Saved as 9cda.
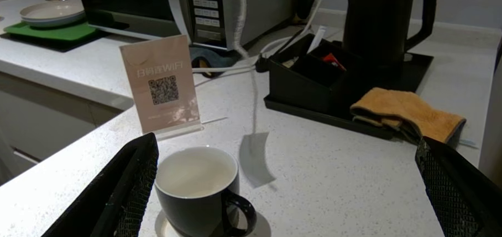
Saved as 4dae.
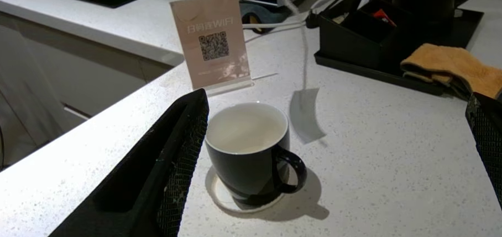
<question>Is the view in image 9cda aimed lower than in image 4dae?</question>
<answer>No.</answer>
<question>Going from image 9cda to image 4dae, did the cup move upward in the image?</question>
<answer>Yes.</answer>
